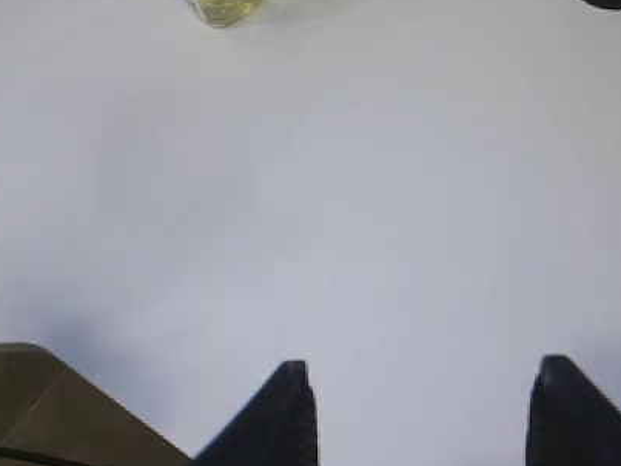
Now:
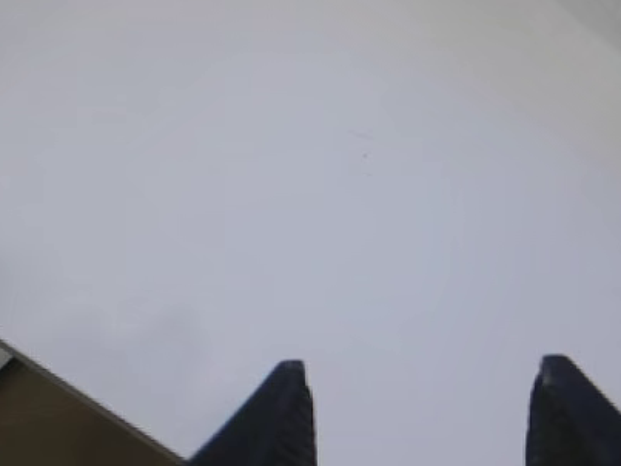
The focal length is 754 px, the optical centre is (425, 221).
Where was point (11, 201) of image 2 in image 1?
[221, 349]
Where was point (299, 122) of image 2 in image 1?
[454, 252]
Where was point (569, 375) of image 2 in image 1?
on the gripper
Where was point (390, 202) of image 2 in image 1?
[544, 341]
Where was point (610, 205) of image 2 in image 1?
out of view
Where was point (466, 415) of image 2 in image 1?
out of view
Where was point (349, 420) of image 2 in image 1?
out of view
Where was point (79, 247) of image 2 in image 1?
hidden
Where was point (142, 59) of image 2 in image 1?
[310, 188]
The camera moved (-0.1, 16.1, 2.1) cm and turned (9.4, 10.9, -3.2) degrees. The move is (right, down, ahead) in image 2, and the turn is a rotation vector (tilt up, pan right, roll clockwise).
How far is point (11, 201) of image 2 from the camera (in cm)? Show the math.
Same point in image 1: (221, 349)
Lens distortion: small
Corrected for the turn = (221, 349) rotated by (-9.4, -10.9, 3.2) degrees = (32, 479)
Disparity in y = 479 - 201 = 278 px
Pixels from centre = 479 - 221 = 258 px
Depth = (focal length * move down - pixels from centre * move ahead) / disparity = (754 * 16.1 - 258 * 2.1) / 278 = (12139.4 - 541.8) / 278 = 11597.6 / 278 = 41.7 cm
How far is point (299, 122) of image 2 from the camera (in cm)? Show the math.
Same point in image 1: (454, 252)
Lens distortion: small
Corrected for the turn = (454, 252) rotated by (-9.4, -10.9, 3.2) degrees = (303, 377)
Disparity in y = 377 - 122 = 255 px
Pixels from centre = 377 - 221 = 156 px
Depth = (focal length * move down - pixels from centre * move ahead) / disparity = (754 * 16.1 - 156 * 2.1) / 255 = (12139.4 - 327.6) / 255 = 11811.8 / 255 = 46.3 cm
